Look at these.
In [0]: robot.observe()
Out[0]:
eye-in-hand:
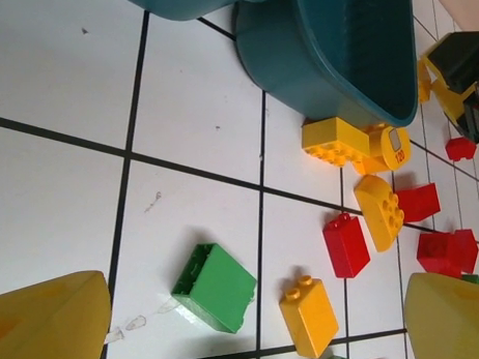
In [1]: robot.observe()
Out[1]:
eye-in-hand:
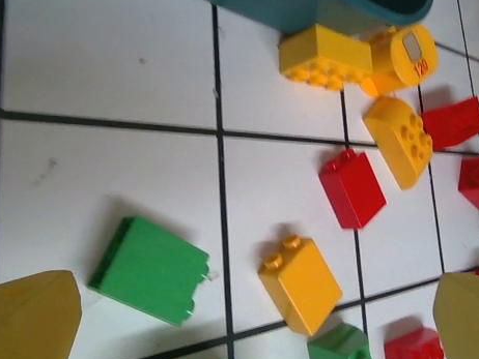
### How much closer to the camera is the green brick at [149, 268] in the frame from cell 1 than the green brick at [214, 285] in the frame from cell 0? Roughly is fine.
0.05 meters.

